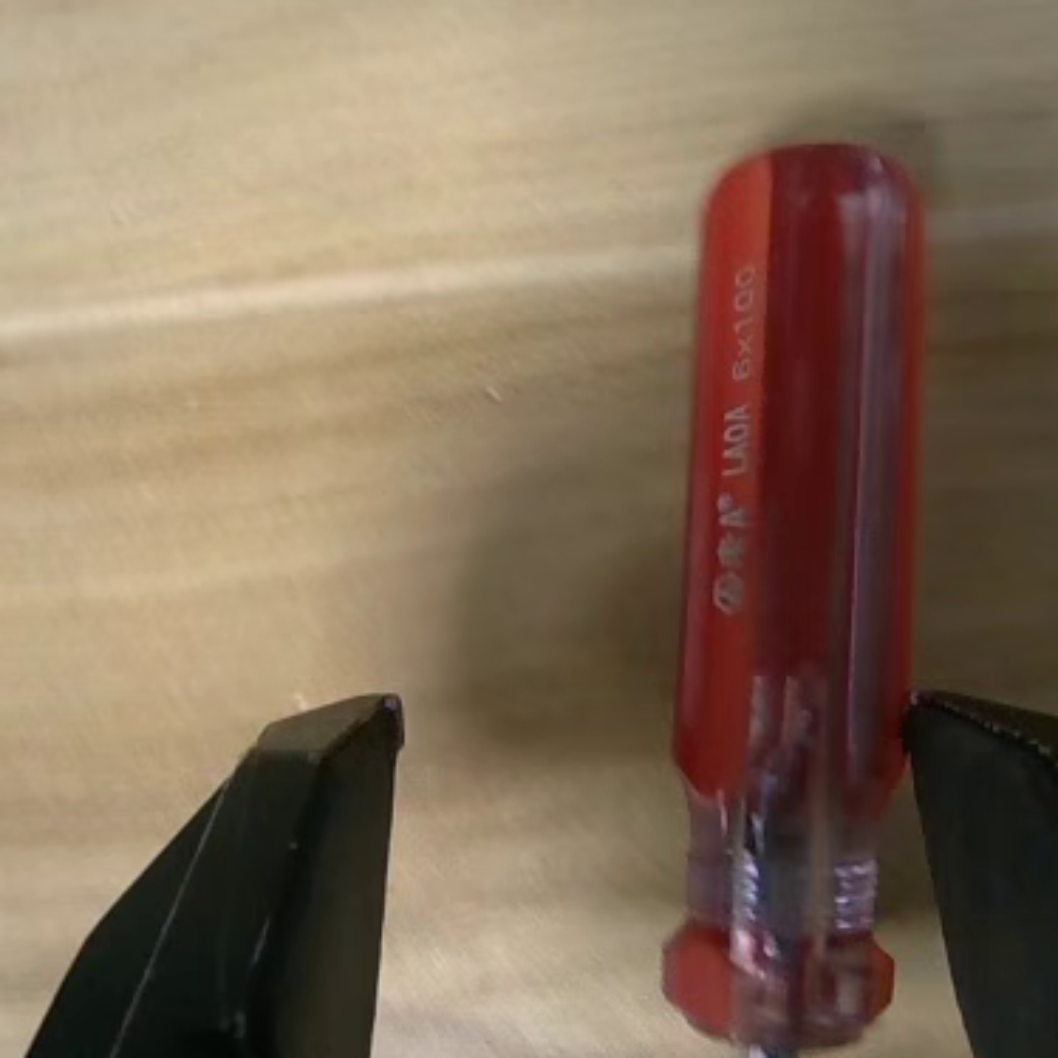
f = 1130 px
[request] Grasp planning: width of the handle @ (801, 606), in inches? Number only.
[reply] 0.8
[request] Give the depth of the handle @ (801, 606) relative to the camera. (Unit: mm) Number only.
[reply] 104
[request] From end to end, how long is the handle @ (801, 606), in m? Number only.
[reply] 0.085
